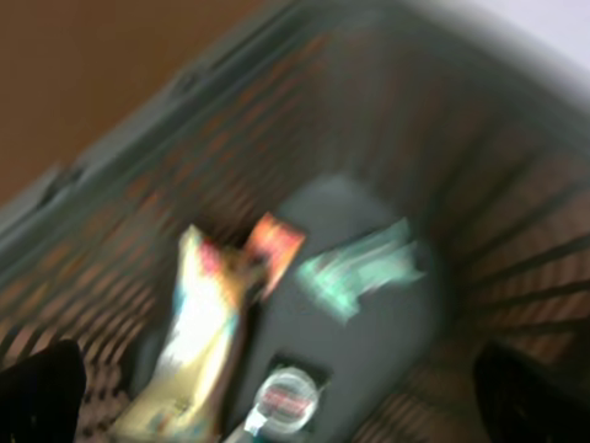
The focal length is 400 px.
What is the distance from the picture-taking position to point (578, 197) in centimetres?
24.6

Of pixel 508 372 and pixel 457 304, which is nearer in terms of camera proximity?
pixel 508 372

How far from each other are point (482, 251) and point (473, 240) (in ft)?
0.04

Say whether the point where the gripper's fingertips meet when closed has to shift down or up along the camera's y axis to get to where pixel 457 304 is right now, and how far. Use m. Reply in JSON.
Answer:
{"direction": "down", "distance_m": 0.042}

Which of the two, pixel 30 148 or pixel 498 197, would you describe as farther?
pixel 30 148

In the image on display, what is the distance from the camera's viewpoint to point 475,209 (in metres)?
0.31

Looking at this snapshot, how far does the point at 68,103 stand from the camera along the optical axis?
396 mm

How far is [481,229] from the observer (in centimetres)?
31.6

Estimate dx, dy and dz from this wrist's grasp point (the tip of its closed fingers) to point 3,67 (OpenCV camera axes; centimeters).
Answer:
(-29.8, -19.5, 30.2)

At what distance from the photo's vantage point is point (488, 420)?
92 millimetres

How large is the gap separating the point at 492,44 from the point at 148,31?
13.88 inches

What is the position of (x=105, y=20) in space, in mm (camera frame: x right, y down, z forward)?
(-208, -219, 423)

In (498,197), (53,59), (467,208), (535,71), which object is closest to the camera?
(535,71)

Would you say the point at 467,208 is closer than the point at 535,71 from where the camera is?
No

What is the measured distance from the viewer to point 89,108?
1.304 ft

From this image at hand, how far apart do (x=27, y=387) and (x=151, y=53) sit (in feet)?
1.38

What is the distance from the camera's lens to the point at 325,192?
392mm

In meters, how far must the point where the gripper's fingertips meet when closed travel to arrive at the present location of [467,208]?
0.26

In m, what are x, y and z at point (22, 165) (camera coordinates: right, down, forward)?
(-0.268, -0.055, 0.377)

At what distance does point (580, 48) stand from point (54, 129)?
1.835ft

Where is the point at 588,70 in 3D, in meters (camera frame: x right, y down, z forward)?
(0.322, -0.166, 0.452)

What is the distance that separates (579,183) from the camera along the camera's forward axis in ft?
0.79

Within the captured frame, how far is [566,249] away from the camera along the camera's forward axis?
26.5cm

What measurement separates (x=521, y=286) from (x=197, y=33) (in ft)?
1.32

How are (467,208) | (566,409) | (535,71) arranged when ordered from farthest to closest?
(467,208) → (535,71) → (566,409)

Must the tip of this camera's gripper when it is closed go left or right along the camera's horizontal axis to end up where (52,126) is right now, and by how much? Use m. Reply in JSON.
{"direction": "left", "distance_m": 0.240}
